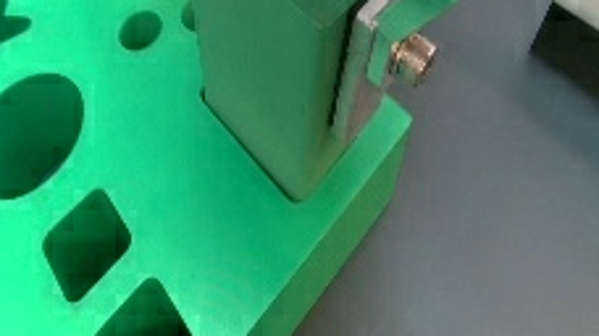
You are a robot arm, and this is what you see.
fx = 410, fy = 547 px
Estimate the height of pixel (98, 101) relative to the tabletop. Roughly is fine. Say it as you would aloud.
Forty-nine millimetres
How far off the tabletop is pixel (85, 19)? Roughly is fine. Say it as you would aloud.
Forty-nine millimetres
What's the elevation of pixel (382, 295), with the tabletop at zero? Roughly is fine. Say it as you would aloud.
Zero millimetres
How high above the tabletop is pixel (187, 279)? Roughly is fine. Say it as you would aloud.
Forty-nine millimetres
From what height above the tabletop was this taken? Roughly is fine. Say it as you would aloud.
One hundred eighty-three millimetres
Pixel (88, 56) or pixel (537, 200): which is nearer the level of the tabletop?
Pixel (537, 200)
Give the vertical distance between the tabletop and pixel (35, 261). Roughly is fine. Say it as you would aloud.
Forty-nine millimetres
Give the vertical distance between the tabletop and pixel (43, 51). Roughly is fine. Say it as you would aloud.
Forty-nine millimetres
